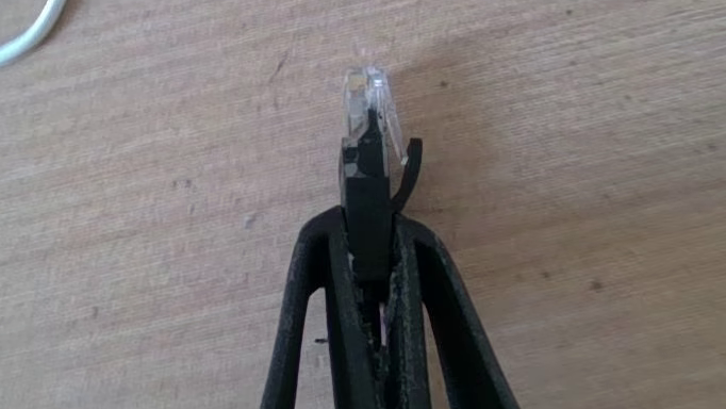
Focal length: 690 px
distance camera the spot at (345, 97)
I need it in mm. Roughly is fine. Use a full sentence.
The distance between the camera and the spot at (345, 97) comes out to 142 millimetres.

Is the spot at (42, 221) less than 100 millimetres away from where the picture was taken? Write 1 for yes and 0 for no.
0

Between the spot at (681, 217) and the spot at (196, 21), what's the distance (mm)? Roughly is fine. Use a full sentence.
The direct distance between the spot at (681, 217) and the spot at (196, 21) works out to 104 millimetres.

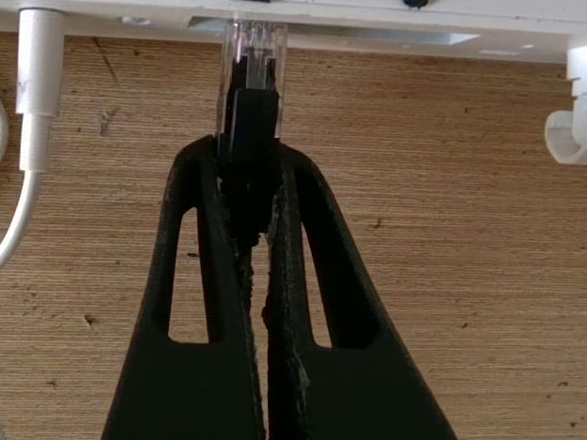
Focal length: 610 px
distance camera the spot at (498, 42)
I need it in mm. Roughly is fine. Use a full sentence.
The distance between the camera and the spot at (498, 42) comes out to 134 millimetres.

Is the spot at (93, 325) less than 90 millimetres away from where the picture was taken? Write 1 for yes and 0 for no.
0

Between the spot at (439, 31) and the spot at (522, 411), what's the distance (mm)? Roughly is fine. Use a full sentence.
The direct distance between the spot at (439, 31) and the spot at (522, 411) works out to 110 millimetres.

